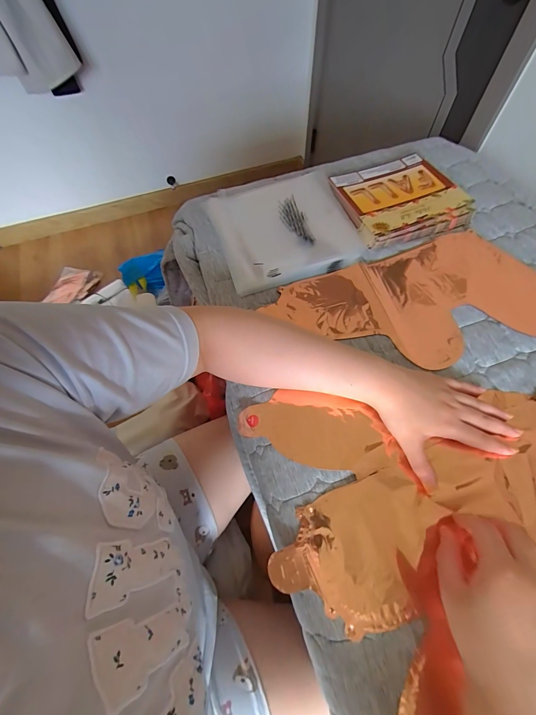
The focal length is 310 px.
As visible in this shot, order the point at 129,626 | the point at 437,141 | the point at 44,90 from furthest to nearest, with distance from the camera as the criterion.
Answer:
the point at 44,90
the point at 437,141
the point at 129,626

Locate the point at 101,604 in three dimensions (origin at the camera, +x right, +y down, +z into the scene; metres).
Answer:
(-0.123, 0.183, 0.230)

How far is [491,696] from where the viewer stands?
0.218m

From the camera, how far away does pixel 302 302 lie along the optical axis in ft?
1.524

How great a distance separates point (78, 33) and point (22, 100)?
10.51 inches

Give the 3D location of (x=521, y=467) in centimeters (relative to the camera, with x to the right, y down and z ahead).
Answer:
(29.1, 12.6, 35.7)

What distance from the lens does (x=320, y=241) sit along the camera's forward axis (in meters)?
0.523

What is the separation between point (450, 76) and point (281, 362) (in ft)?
3.476

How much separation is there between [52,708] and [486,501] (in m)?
0.399

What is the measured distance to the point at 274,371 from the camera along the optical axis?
37.9 cm

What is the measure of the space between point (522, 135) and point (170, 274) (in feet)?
3.038

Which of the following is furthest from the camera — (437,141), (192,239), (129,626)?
(437,141)

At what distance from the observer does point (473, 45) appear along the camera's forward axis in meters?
0.783

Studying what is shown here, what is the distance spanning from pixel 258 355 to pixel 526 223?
533mm

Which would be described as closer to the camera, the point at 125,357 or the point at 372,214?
the point at 125,357

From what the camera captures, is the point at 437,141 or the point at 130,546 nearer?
the point at 130,546

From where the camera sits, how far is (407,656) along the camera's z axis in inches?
11.18

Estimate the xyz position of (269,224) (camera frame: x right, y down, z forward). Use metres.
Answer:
(0.002, -0.227, 0.531)

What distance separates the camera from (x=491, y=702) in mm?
216

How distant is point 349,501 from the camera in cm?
34.4

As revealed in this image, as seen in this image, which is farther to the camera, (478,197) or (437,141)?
(437,141)

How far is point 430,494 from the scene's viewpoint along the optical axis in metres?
0.345

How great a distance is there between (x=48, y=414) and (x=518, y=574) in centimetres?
39.5
